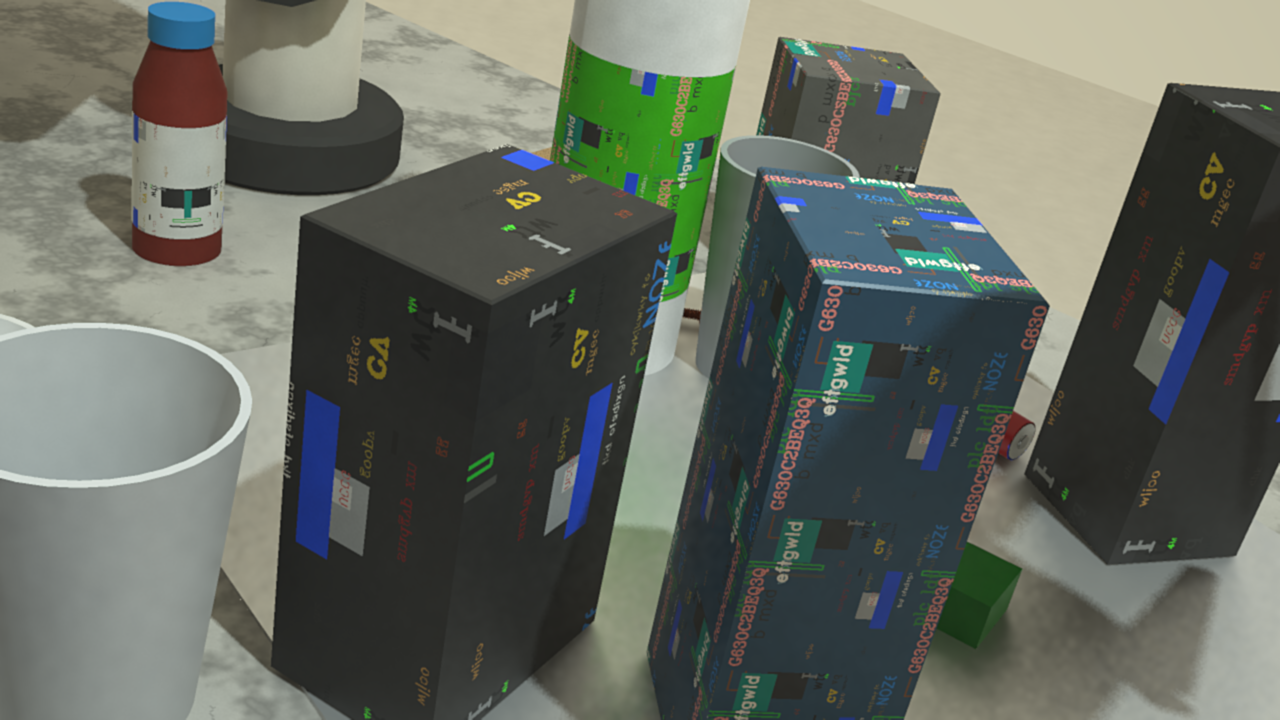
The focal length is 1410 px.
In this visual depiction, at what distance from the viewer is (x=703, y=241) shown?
83.6cm

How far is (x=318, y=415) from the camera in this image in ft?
1.33

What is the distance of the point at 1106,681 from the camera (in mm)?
532

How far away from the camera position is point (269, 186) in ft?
2.57

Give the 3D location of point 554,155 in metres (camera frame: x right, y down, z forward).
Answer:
(-0.039, -0.094, 0.643)

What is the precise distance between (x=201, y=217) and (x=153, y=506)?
350mm

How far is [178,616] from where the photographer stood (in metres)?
0.40

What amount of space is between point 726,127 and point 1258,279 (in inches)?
132.19

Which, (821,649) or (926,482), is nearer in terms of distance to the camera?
(926,482)

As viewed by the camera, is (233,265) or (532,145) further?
(532,145)

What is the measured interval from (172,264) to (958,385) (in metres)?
0.46

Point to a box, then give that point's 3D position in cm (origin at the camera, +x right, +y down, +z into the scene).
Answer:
(458,429), at (-4.9, 1.9, 37.9)

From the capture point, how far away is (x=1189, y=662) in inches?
21.72

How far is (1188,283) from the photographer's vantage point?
21.88 inches

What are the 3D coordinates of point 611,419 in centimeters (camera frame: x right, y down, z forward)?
(-0.9, 1.9, 45.1)

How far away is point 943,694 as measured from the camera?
0.51 metres

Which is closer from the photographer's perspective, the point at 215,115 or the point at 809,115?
the point at 215,115

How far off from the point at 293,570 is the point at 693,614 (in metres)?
0.12
